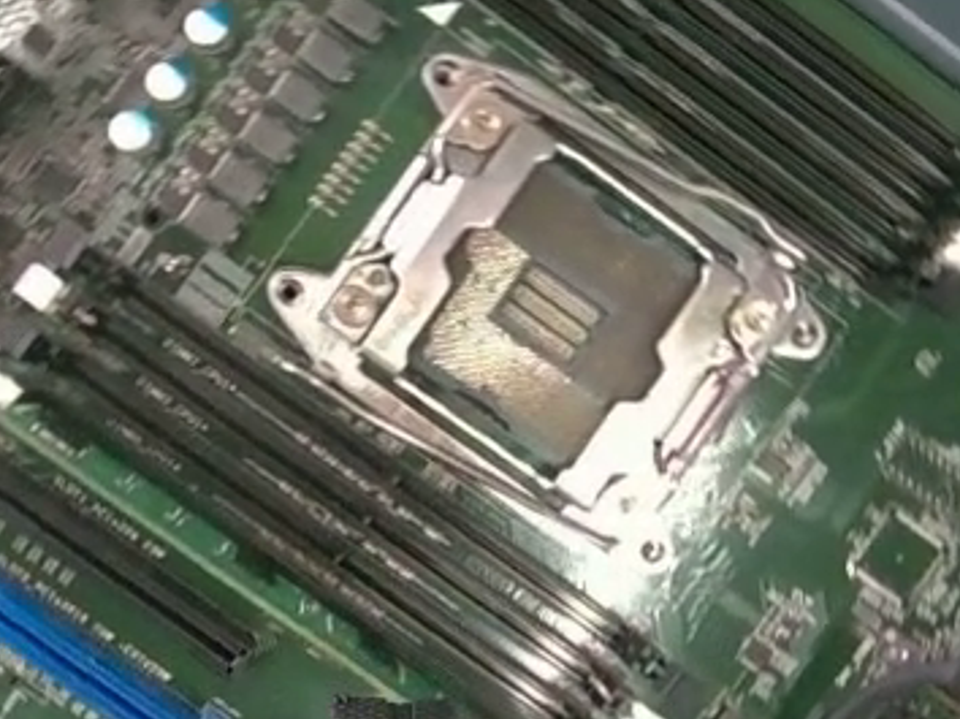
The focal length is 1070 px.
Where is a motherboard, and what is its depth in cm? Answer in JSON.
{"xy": [356, 253], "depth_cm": 22.1}
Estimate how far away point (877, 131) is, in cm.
22.5
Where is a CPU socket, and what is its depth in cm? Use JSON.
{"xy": [554, 313], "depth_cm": 22.4}
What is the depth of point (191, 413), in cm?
22.4
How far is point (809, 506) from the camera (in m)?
0.23
